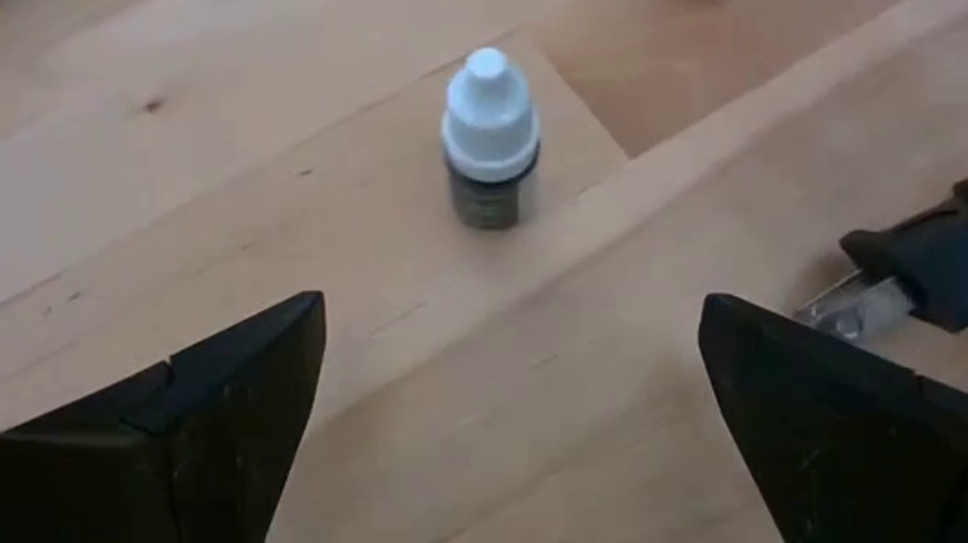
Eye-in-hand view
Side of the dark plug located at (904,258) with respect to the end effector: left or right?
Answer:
Right.
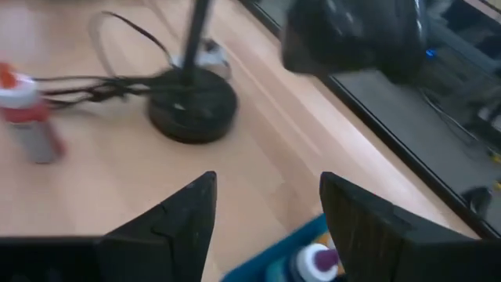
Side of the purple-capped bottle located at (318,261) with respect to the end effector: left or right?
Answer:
Right.
